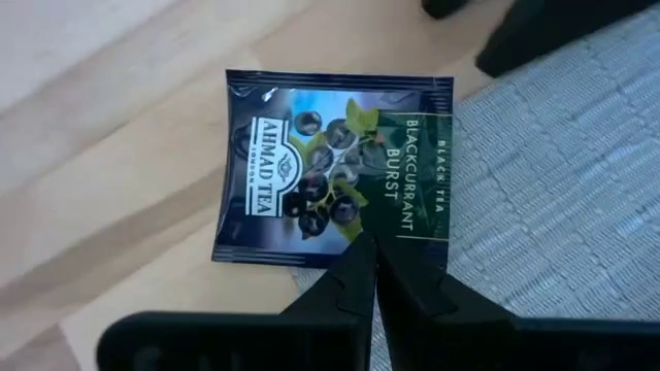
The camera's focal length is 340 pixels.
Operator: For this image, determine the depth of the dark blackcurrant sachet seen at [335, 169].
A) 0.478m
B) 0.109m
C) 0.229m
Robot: B
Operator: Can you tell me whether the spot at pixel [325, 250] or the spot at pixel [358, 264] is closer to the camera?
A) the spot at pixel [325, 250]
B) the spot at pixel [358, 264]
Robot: B
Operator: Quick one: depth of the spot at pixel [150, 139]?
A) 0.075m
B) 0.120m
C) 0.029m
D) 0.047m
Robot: B
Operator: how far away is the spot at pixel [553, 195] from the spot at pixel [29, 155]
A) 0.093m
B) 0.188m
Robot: B
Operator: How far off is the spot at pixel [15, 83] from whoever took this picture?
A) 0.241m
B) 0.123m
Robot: B
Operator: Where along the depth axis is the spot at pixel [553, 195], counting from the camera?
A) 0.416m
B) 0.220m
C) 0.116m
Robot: C
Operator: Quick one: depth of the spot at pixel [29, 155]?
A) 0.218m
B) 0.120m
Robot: B
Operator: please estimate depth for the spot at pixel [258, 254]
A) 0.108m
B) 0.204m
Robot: A
